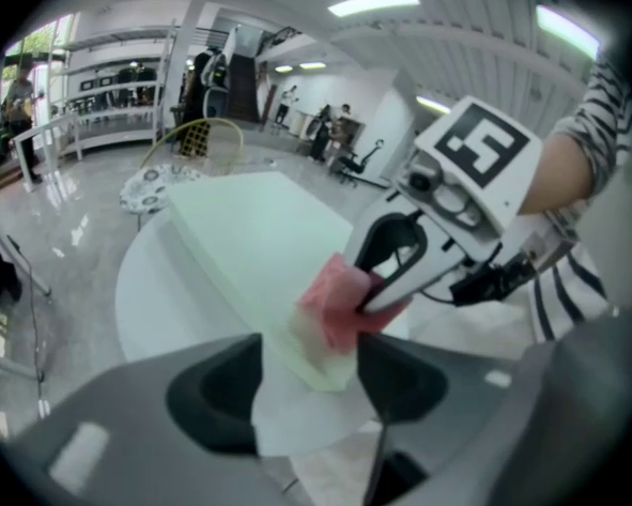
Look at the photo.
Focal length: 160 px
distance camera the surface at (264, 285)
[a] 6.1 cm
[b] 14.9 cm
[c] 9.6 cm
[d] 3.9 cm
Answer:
[b]
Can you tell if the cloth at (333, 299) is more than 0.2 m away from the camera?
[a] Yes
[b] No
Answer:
[b]
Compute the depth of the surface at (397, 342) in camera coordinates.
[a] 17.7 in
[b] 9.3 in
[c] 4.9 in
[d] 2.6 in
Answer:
[d]
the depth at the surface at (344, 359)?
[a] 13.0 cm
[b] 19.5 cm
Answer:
[a]
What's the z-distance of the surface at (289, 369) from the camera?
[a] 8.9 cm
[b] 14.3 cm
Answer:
[b]
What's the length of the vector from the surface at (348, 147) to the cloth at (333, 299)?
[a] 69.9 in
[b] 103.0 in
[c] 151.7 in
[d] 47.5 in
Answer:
[c]
